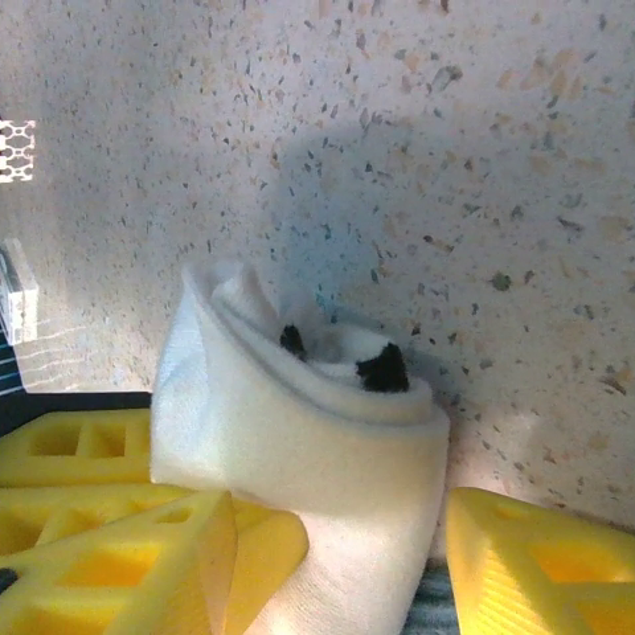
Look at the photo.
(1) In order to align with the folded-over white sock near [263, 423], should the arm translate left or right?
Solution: left
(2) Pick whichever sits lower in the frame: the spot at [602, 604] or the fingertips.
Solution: the spot at [602, 604]
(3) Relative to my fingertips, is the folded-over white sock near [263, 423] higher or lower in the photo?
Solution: higher
